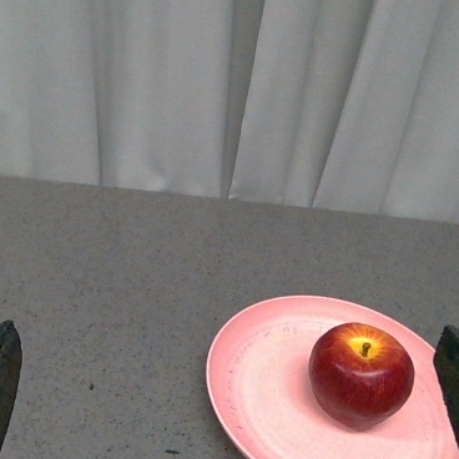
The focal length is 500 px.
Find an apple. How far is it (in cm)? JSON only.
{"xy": [359, 367], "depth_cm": 38.6}
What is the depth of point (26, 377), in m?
0.452
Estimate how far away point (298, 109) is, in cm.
68.2
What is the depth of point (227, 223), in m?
0.697
